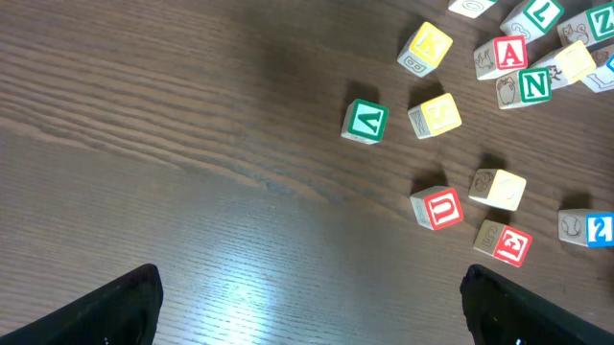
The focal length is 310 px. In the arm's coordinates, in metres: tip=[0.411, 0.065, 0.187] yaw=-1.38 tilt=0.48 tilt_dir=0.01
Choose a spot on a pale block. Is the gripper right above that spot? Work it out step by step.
Pale block: at (497, 186)
Spot straight below the gripper: (287, 213)
Offset right in the picture ≈ 0.183 m
Offset up in the picture ≈ 0.028 m
Picture right, in the arm's axes = (cos(yaw), sin(yaw)) = (cos(-1.38), sin(-1.38)) = (0.190, -0.982)
Picture up, in the arm's axes = (-sin(yaw), cos(yaw)) = (0.982, 0.190)
Move = offset right × picture right + offset up × picture up = 0.183 × (0.190, -0.982) + 0.028 × (0.982, 0.190) = (0.062, -0.174) m
New position = tip + move = (0.411, 0.065) + (0.062, -0.174) = (0.473, -0.109) m
Distance to move = √(0.062² + (-0.174)²) = 0.185 m
Lined up (within 0.02 m)? 0.185 ≥ 0.02, so no
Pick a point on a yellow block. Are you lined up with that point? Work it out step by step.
Yellow block: at (432, 43)
Spot straight below the gripper: (287, 213)
Offset right in the picture ≈ 0.119 m
Offset up in the picture ≈ 0.149 m
Picture right, in the arm's axes = (cos(yaw), sin(yaw)) = (cos(-1.38), sin(-1.38)) = (0.190, -0.982)
Picture up, in the arm's axes = (-sin(yaw), cos(yaw)) = (0.982, 0.190)
Move = offset right × picture right + offset up × picture up = 0.119 × (0.190, -0.982) + 0.149 × (0.982, 0.190) = (0.169, -0.089) m
New position = tip + move = (0.411, 0.065) + (0.169, -0.089) = (0.580, -0.024) m
Distance to move = √(0.169² + (-0.089)²) = 0.191 m
Lined up (within 0.02 m)? 0.191 ≥ 0.02, so no
